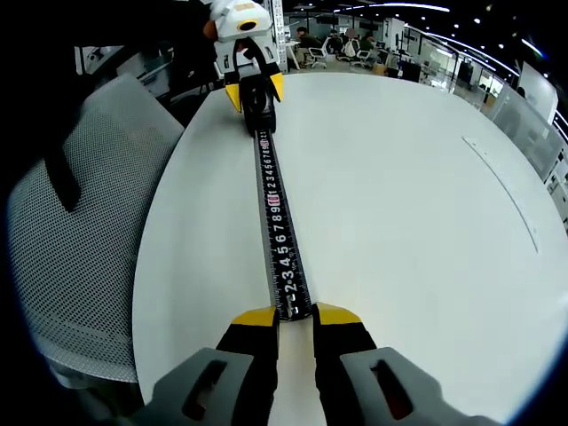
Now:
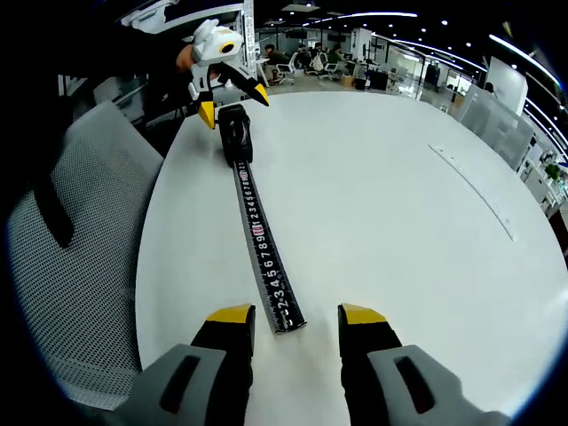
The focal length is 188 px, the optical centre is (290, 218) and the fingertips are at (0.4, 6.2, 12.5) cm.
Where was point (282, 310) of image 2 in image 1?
[289, 294]
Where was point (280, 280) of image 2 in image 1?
[291, 259]
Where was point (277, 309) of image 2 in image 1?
[283, 292]
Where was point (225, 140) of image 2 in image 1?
[247, 109]
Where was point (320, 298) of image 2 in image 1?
[334, 285]
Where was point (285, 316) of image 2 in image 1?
[290, 302]
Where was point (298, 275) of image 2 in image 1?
[312, 254]
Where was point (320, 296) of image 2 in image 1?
[334, 283]
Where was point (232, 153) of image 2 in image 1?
[253, 121]
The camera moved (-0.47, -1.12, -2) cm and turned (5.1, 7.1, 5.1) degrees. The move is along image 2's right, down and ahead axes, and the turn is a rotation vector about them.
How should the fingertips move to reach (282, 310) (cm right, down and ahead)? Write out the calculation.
In image 1: (289, 294)
Lens distortion: small
Corrected for the turn = (289, 294) rotated by (-5.1, -7.1, -5.1) degrees = (273, 316)
Shift in x = 273 - 282 = -9 px, too small to triangulate
Estimated depth ≈ 13.5 cm
Right of the camera ≈ -0.6 cm
Down from the camera ≈ 7.2 cm
Offset = (right, down, depth) - fingertips = (-0.6, 7.2, 13.5) - (0.4, 6.2, 12.5) = (-1.0, 1.0, 1.0) cm
Would closing now pinch that exact spot? maybe
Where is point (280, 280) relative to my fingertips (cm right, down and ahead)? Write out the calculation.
In image 1: (291, 259)
Lens distortion: small
Corrected for the turn = (291, 259) rotated by (-5.1, -7.1, -5.1) degrees = (272, 278)
Shift in x = 272 - 280 = -8 px, too small to triangulate
Estimated depth ≈ 15.2 cm
Right of the camera ≈ -0.9 cm
Down from the camera ≈ 5.3 cm
Offset = (right, down, depth) - fingertips = (-0.9, 5.3, 15.2) - (0.4, 6.2, 12.5) = (-1.3, -0.9, 2.7) cm
Would closing now pinch that exact spot? no
